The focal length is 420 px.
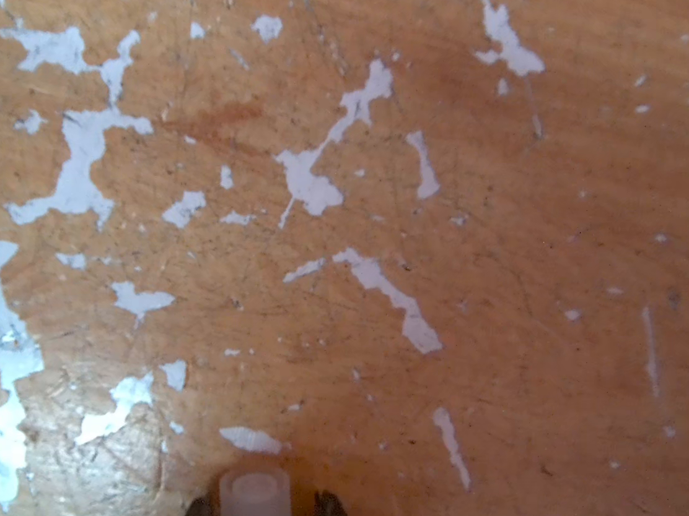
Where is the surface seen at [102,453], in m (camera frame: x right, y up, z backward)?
(-0.057, -0.043, -0.087)

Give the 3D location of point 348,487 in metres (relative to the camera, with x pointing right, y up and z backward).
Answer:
(0.000, -0.051, -0.098)

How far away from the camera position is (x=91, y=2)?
9.0 centimetres

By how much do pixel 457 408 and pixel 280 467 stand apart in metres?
0.044

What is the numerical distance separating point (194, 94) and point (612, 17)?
0.325 feet

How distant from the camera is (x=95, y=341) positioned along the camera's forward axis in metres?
0.088

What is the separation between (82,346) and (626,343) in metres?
0.128

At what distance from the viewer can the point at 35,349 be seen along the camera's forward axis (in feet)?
0.278

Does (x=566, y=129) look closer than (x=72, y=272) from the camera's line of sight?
No

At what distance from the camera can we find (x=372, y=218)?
0.101 metres

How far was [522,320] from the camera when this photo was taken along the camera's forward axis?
107 millimetres

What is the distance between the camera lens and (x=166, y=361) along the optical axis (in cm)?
9.1

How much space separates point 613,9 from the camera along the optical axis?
114mm

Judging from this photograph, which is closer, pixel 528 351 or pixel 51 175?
pixel 51 175

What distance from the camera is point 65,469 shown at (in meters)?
0.085

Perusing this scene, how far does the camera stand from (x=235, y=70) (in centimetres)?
9.6

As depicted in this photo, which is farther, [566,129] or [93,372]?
[566,129]

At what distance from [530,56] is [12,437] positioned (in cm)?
14.8

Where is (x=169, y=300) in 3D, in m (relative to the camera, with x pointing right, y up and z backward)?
(-0.041, -0.009, -0.091)

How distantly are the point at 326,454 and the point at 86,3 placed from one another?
0.114 meters

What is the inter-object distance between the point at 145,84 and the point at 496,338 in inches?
3.92
